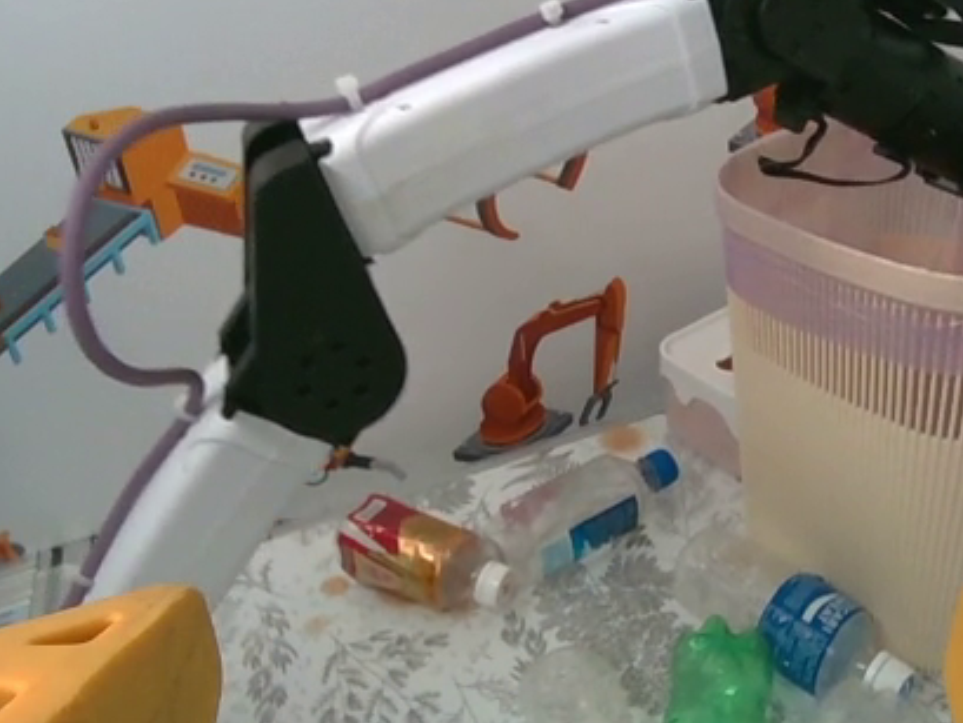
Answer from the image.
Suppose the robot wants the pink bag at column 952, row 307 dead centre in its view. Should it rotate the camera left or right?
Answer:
Right
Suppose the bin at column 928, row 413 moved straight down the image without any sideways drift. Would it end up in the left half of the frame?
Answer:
No
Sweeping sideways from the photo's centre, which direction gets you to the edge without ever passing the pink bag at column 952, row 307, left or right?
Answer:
Left
